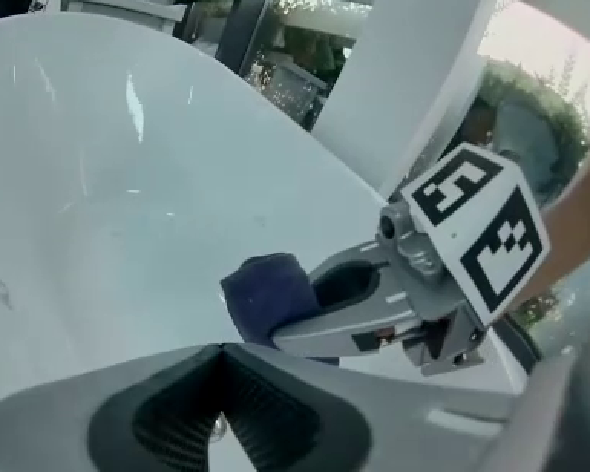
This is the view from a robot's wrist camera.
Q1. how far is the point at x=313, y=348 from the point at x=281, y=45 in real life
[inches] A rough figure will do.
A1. 54 inches

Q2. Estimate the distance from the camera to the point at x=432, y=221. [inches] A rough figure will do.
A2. 6 inches

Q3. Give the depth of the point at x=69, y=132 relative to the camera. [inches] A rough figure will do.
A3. 16 inches

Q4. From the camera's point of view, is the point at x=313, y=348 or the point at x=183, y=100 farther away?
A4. The point at x=183, y=100

